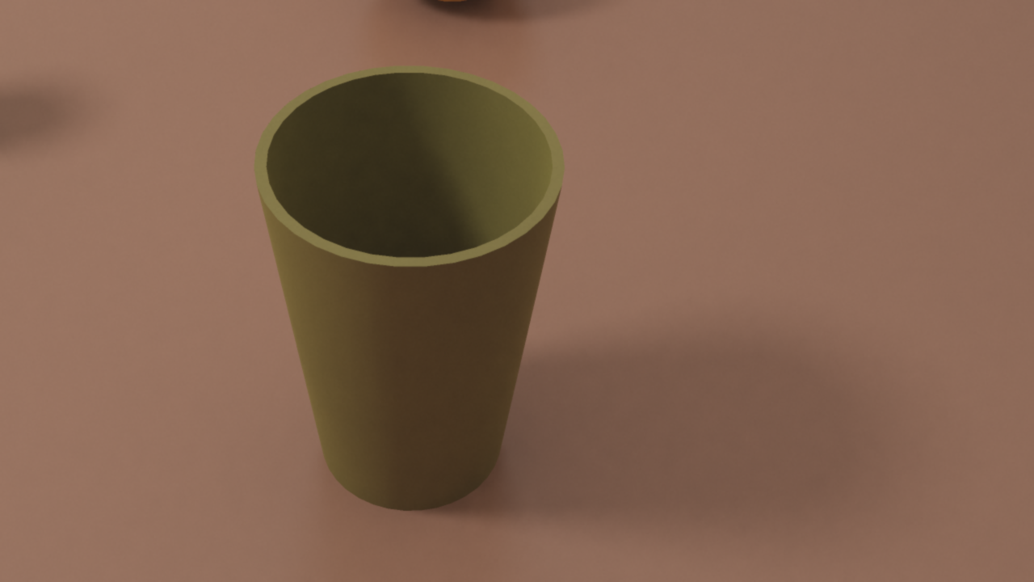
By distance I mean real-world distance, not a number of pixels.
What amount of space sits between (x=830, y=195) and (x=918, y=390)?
9.3 cm

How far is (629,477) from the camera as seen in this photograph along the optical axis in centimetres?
43.7

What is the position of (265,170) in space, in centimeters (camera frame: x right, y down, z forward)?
(-6.1, -2.9, 36.1)

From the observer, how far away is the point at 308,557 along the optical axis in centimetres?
41.2

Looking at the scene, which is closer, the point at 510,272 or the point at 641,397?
the point at 510,272

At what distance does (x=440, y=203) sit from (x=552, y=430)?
0.081m

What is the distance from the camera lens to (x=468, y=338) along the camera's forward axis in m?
0.367

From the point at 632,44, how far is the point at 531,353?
0.173 metres

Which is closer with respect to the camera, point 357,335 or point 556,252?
point 357,335

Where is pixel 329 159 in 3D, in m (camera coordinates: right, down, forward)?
(-0.050, -0.035, 0.397)

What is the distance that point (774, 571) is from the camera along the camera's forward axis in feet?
1.365

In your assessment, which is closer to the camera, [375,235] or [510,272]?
[510,272]

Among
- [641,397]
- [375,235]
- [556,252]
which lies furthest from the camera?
[556,252]

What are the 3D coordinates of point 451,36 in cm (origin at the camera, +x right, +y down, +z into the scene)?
(-2.6, -10.1, 58.8)

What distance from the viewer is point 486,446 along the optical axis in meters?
0.417

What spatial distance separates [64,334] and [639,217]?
0.197m

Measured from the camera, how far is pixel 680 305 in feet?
1.602

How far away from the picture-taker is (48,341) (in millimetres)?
464

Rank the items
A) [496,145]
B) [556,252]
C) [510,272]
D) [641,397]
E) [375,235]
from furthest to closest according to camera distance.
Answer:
1. [556,252]
2. [641,397]
3. [375,235]
4. [496,145]
5. [510,272]

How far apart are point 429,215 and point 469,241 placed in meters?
0.014

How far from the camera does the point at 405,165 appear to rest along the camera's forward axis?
1.344ft

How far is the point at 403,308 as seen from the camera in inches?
13.85

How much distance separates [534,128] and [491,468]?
10.9 cm
